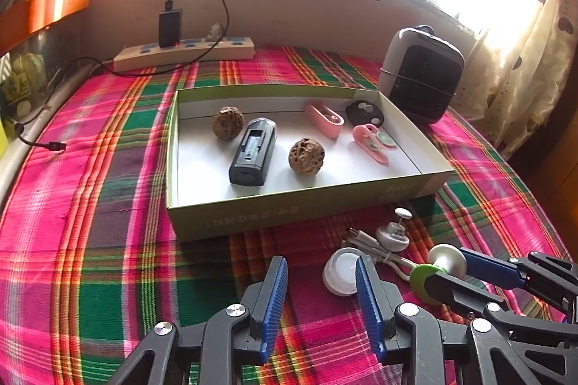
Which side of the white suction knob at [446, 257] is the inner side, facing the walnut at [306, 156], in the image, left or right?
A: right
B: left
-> B
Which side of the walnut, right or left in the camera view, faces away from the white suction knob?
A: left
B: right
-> A
